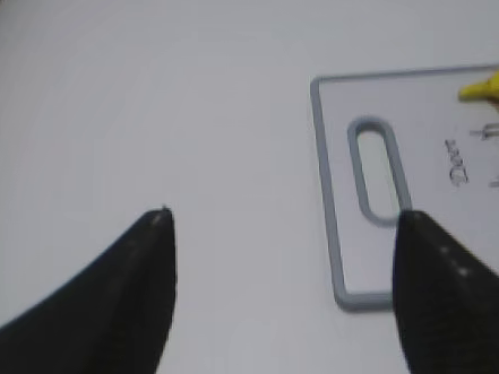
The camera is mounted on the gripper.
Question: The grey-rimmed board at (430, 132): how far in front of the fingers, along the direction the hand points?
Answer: Approx. 35.0 centimeters

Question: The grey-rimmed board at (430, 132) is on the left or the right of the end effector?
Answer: Right

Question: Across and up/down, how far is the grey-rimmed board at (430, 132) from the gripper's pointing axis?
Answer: Right by 13.4 centimeters, down by 12.2 centimeters

